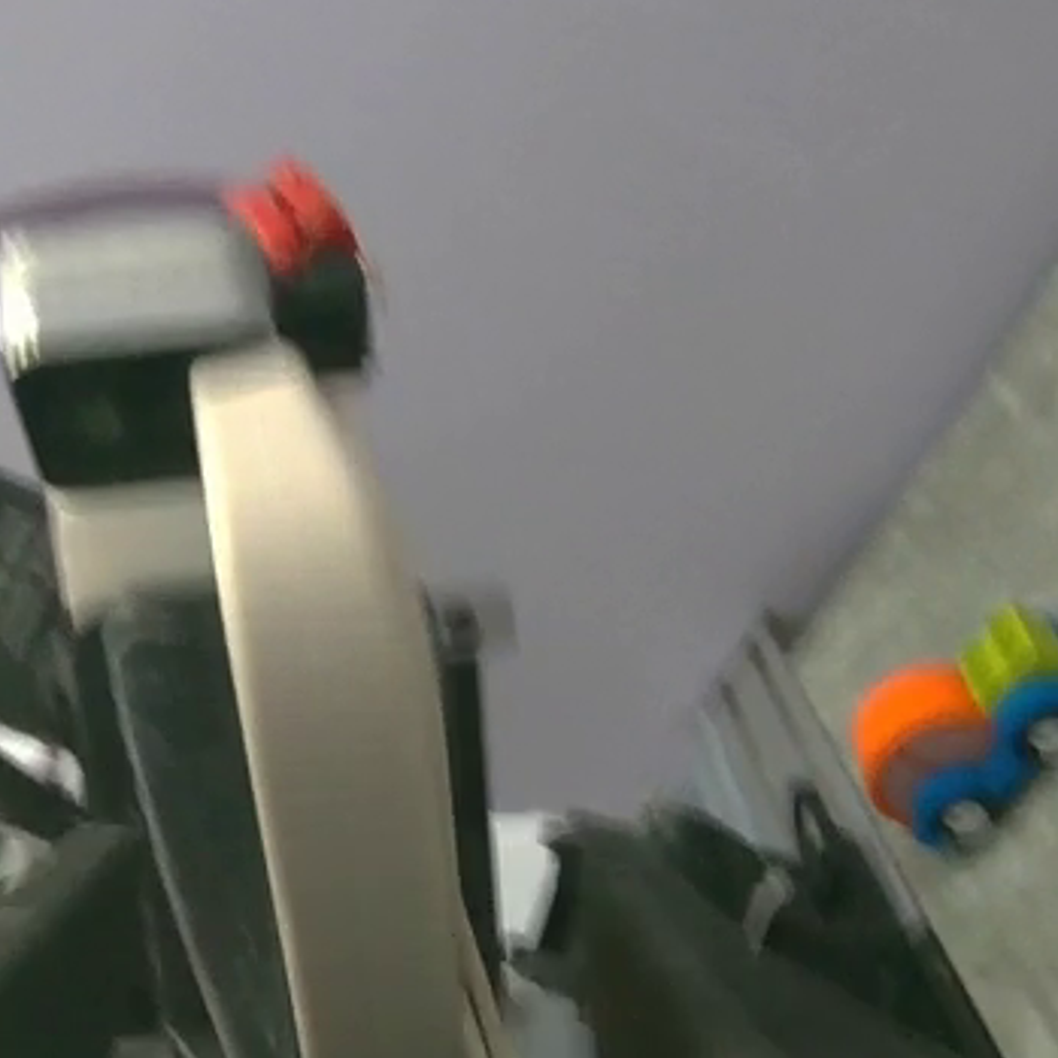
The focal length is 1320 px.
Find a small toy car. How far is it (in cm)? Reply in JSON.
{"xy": [980, 723], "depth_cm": 50.1}
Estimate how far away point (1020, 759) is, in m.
0.501
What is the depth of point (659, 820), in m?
0.499
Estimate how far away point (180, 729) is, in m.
0.208
